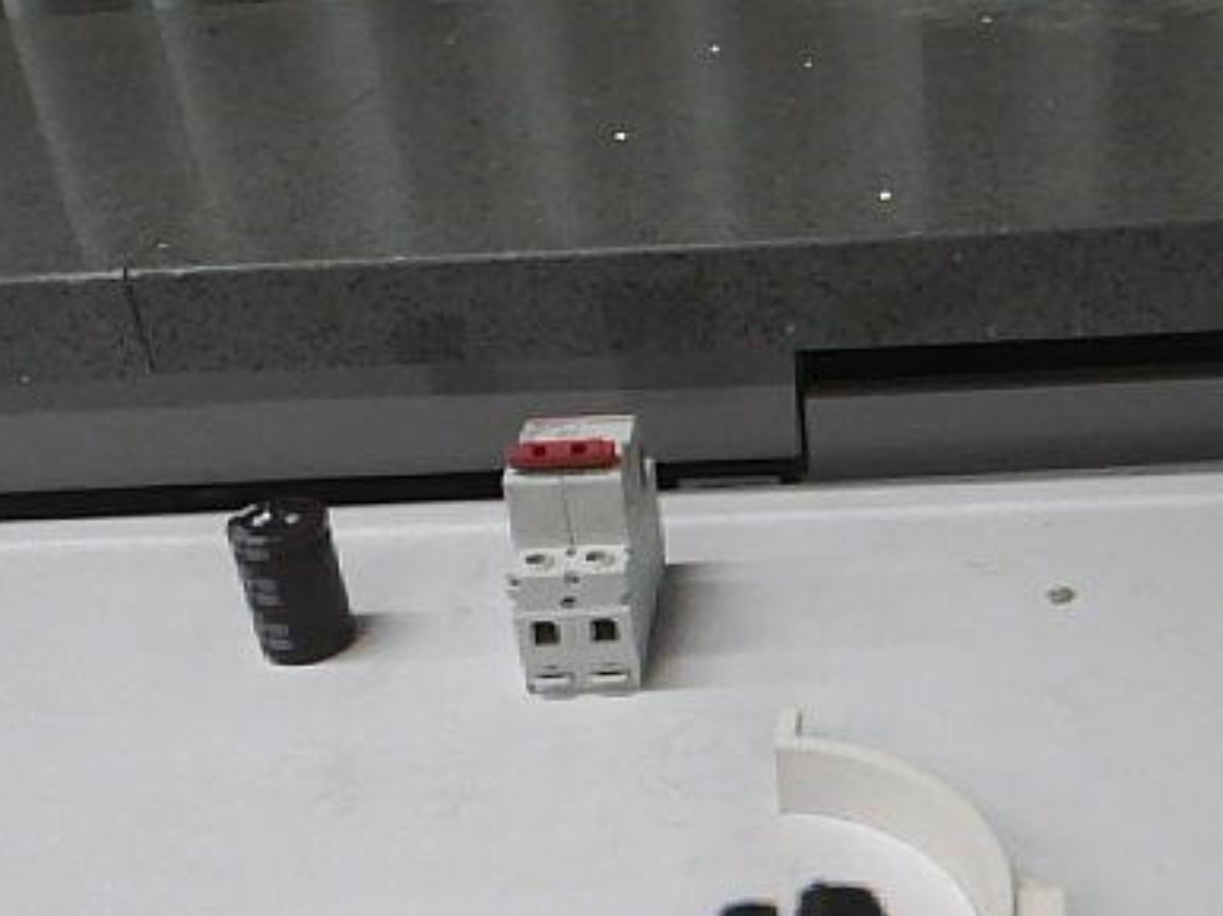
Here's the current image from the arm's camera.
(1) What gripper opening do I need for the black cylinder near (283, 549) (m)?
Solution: approximately 0.028 metres
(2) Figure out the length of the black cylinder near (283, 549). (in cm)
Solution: approximately 5.3 centimetres
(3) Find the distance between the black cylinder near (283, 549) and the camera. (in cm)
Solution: approximately 46.9 centimetres
